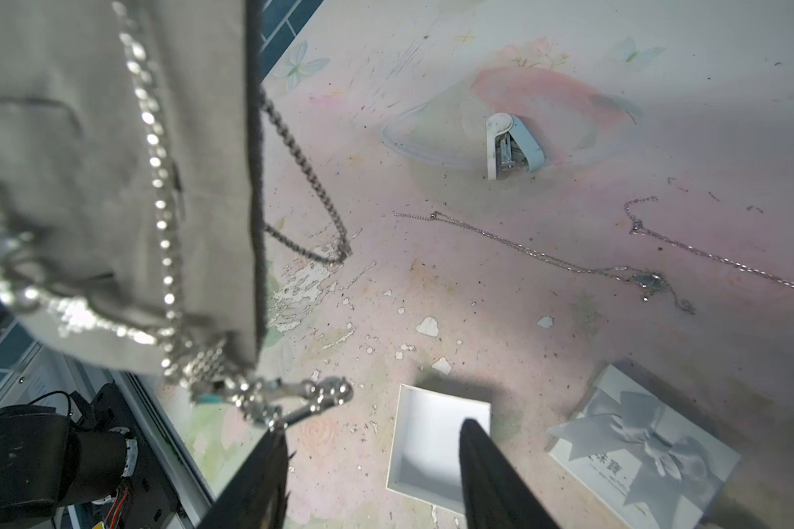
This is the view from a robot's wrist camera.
Is the box at <440, 445> right of the gripper or left of it?
That's right.

How much does the wrist need to advance for the fingertips to be even with the box at <440, 445>? Roughly is fine.
About 115 millimetres along the axis.

In image space from the wrist cam, does the gripper go up or down toward the box at <440, 445>?
Down, as the camera sees it.

